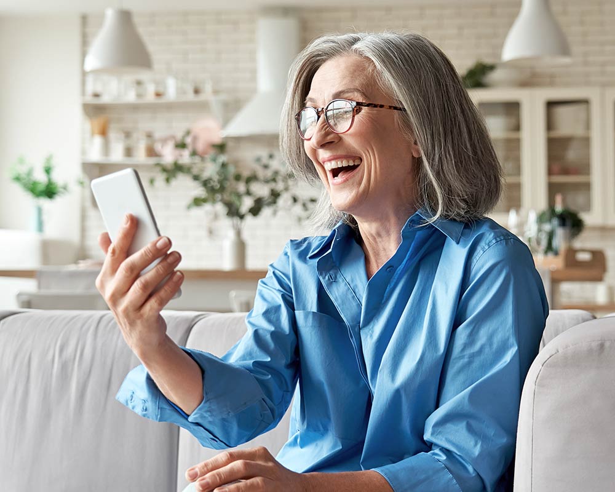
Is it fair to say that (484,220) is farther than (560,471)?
Yes

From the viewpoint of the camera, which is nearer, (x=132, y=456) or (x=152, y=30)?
(x=132, y=456)

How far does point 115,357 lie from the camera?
1.80 meters

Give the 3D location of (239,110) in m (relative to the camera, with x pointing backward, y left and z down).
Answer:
(-6.92, 0.58, -1.16)

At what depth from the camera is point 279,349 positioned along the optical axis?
4.57 feet

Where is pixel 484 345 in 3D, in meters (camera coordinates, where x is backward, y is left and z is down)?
(-1.19, -0.26, 0.15)

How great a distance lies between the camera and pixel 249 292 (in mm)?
3879

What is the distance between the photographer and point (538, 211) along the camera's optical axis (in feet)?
21.0

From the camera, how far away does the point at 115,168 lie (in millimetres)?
7141

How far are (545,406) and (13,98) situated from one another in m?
6.83

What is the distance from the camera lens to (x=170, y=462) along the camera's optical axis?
5.67 ft

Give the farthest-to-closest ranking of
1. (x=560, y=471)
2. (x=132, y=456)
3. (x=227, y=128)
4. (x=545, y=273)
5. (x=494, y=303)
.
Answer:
(x=227, y=128) > (x=545, y=273) > (x=132, y=456) > (x=494, y=303) > (x=560, y=471)

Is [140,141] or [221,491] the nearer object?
[221,491]

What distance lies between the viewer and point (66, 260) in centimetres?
684

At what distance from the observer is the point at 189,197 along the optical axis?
274 inches

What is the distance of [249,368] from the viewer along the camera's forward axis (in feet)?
4.48

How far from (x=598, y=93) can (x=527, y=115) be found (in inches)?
22.5

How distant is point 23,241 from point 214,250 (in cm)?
155

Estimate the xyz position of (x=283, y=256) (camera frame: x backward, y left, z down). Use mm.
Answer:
(-1500, 45, 20)

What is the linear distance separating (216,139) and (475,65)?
7.32 feet

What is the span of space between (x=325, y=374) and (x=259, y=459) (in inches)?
10.4

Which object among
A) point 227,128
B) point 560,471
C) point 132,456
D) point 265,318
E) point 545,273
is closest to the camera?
point 560,471

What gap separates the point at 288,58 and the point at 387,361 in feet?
18.6
